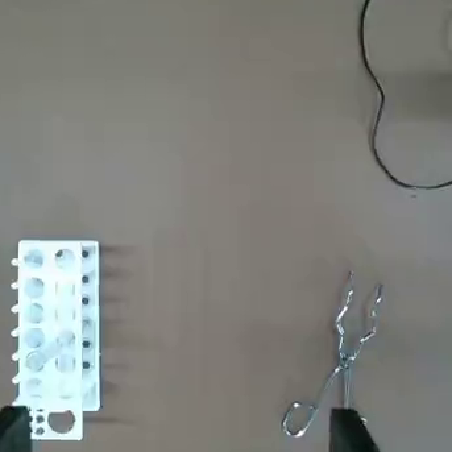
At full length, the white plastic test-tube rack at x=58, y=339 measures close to 8.8 in.
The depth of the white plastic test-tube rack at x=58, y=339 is 22.2 in.
